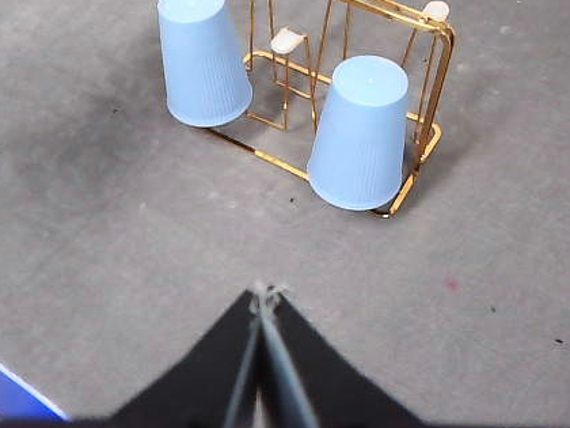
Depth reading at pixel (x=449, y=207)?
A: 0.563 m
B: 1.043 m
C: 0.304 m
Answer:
A
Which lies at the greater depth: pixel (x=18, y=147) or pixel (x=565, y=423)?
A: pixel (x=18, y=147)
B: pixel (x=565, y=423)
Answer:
A
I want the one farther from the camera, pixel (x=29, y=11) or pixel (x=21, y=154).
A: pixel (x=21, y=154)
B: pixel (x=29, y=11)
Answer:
B
